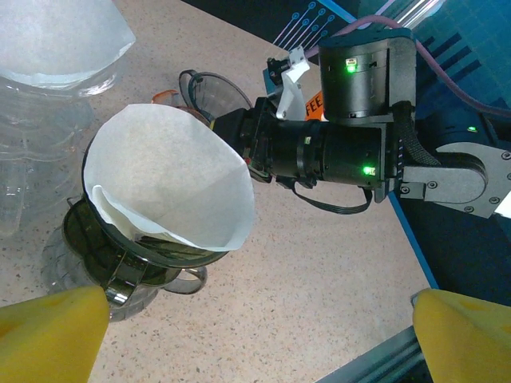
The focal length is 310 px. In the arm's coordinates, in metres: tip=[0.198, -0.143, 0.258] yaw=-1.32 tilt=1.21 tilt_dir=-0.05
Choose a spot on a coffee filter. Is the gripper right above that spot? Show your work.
Coffee filter: pixel (172, 179)
Spot straight below the gripper: (73, 371)
Offset right in the image ~ 0.000 m
Offset up in the image ~ 0.114 m
Image right, in the arm's axes = (cos(yaw), sin(yaw)) = (cos(-1.32), sin(-1.32)) = (0.248, -0.969)
Image up, in the arm's axes = (-sin(yaw), cos(yaw)) = (0.969, 0.248)
Move = offset right * image right + offset up * image up = 0.000 * (0.248, -0.969) + 0.114 * (0.969, 0.248) = (0.110, 0.028) m
New position = tip + move = (0.198, -0.143) + (0.110, 0.028) = (0.308, -0.115) m
Distance to move = sqrt(0.110**2 + 0.028**2) = 0.114 m
Lined up (within 0.02 m)? 0.114 >= 0.02, so no
